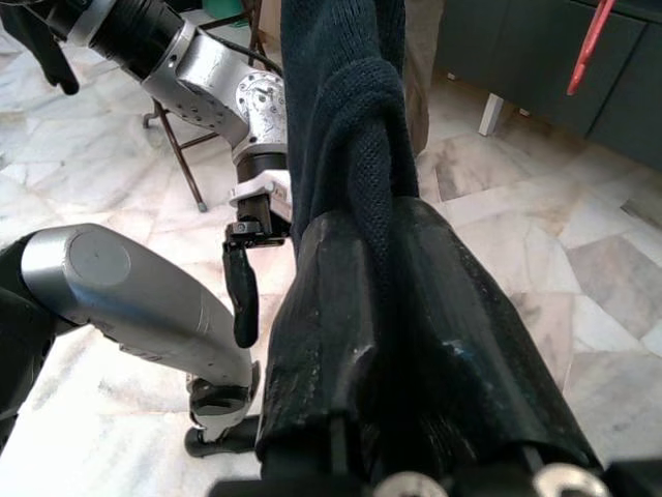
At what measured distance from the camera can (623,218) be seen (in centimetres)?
117.6

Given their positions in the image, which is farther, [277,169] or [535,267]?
[535,267]

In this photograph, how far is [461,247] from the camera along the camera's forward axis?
68 mm

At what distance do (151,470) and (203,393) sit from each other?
44.5 centimetres

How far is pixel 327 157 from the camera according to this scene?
0.081 m

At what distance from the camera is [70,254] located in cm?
32.6

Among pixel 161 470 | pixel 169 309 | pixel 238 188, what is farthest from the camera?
pixel 161 470

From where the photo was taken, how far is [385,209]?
0.244ft

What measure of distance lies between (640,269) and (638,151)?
0.970 ft

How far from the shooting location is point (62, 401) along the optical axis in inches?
36.09

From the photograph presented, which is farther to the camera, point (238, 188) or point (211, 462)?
point (211, 462)

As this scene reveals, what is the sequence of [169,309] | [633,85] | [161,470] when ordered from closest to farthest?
[169,309] < [161,470] < [633,85]

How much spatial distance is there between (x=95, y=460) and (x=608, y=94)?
1.405 m

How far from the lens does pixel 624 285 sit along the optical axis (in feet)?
3.409

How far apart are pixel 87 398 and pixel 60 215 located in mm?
668

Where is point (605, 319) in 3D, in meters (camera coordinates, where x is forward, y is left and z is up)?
(0.984, -0.645, -0.172)

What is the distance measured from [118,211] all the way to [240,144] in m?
1.170

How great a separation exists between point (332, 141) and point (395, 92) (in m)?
0.016

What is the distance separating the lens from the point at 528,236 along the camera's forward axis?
3.756ft

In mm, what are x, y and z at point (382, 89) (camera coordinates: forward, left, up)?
(79, -10, 29)

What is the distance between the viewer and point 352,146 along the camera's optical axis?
7.9 centimetres

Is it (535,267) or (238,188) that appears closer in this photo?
(238,188)

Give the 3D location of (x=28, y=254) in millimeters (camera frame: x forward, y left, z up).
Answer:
(323, 232, -6)
